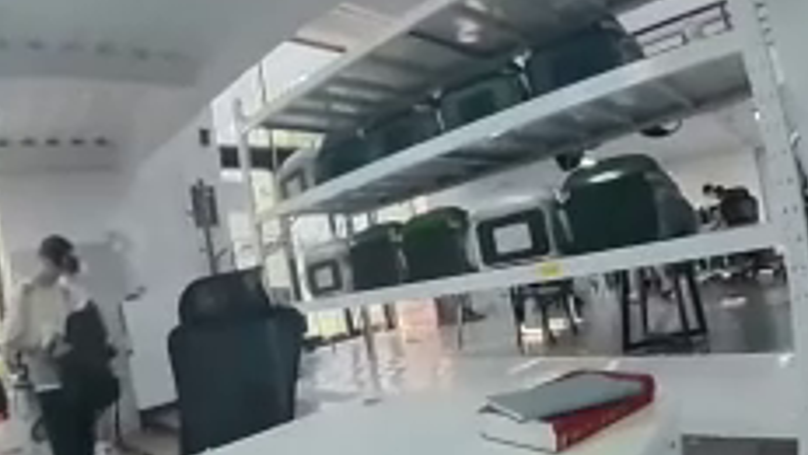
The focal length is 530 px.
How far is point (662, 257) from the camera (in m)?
1.181
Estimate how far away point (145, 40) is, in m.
3.418
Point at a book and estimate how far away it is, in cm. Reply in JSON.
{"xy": [550, 414], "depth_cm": 78.2}
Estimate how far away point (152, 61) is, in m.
3.688
